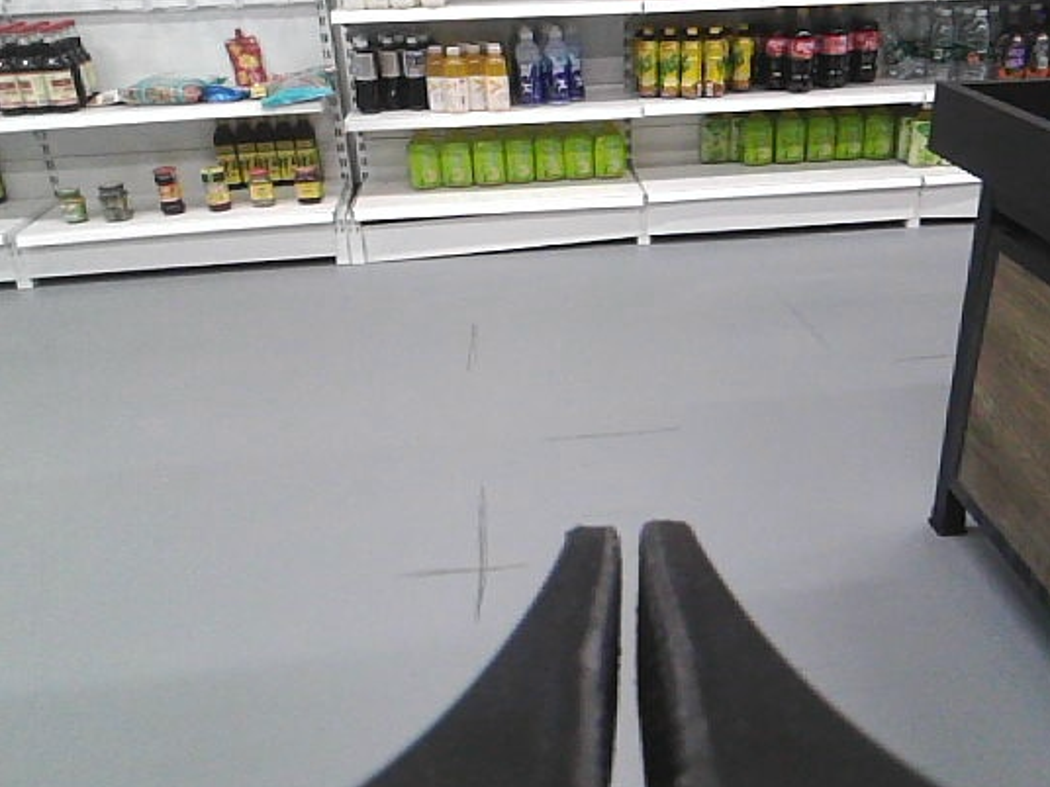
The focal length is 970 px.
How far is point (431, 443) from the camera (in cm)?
204.1
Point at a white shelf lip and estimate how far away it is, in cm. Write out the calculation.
Position in the image: (381, 200)
Endpoints: (353, 203), (638, 189)
Size in pixels = √((638 - 353)² + (203 - 189)²) = 285 px
True size ≈ 90.2 cm
Depth = focal length × true size / size in pixels = 970 × 90.2 / 285 = 307.0 cm
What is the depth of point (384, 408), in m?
2.19
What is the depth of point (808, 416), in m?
2.10
